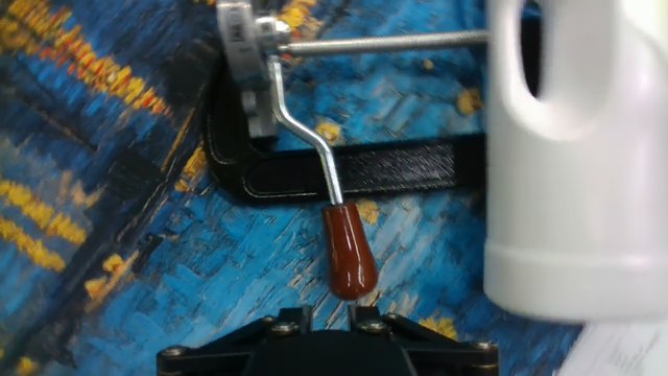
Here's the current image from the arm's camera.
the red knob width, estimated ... 0.032 m
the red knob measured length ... 0.073 m
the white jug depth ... 0.310 m
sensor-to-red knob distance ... 0.358 m
